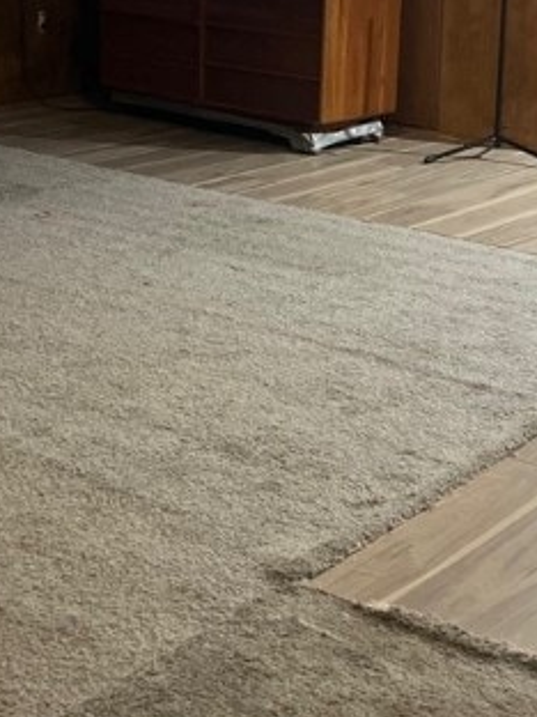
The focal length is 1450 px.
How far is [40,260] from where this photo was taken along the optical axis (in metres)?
4.20

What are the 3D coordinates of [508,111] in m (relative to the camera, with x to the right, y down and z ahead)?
(1.01, -1.04, 6.04)

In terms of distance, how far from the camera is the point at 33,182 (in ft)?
16.9

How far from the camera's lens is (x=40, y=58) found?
688 centimetres

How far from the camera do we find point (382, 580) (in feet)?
8.19

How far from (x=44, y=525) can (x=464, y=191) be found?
297 centimetres

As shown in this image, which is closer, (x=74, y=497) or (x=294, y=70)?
(x=74, y=497)

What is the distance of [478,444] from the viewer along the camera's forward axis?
3.00 m

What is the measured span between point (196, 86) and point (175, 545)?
391 centimetres

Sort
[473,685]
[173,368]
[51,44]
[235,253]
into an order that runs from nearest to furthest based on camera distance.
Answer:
[473,685]
[173,368]
[235,253]
[51,44]

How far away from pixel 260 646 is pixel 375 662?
0.18m

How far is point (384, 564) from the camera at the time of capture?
255 cm

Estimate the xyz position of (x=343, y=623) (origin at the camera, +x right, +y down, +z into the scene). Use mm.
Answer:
(118, 415, 2356)

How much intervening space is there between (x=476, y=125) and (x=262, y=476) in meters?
3.61

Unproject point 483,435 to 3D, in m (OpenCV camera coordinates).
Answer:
(0.45, 0.16, 3.05)

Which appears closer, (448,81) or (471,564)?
(471,564)

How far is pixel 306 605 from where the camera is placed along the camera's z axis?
7.89 ft

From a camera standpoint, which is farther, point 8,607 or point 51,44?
point 51,44

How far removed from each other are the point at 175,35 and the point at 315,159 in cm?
97

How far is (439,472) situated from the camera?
113 inches

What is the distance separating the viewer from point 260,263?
4246 mm

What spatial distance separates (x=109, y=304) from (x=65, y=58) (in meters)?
3.47

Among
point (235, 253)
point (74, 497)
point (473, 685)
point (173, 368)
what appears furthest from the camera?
point (235, 253)
